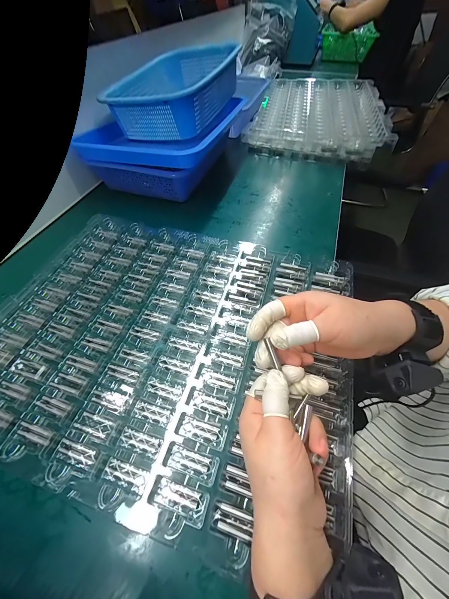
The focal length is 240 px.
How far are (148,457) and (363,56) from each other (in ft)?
7.06

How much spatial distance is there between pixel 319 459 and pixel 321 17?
6.533 feet

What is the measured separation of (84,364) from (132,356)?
0.208 ft

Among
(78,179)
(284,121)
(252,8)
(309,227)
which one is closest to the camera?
(309,227)

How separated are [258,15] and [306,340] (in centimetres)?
171.3

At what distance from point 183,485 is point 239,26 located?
1754mm

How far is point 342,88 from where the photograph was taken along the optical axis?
0.82 meters

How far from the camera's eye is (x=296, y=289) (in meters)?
0.38

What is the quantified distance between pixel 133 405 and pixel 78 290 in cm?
21.8

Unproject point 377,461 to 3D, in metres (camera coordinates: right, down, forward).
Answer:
(0.194, 0.206, 0.303)

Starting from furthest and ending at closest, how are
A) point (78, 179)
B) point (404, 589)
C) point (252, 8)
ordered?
point (252, 8) > point (78, 179) > point (404, 589)

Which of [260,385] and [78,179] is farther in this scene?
[78,179]

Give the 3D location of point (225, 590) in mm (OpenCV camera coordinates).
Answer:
(1, 248, 204)

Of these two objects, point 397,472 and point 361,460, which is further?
point 361,460

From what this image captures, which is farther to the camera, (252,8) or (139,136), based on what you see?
(252,8)

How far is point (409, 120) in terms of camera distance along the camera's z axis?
1569 millimetres

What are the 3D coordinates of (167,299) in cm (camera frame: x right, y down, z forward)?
(-8.9, 0.0, 37.5)

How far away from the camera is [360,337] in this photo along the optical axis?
0.22m

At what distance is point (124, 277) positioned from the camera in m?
0.41

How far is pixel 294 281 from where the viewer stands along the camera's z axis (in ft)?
1.25

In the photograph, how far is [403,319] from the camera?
23.3 cm

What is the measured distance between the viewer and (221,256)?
42.9 cm

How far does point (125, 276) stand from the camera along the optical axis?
407 mm
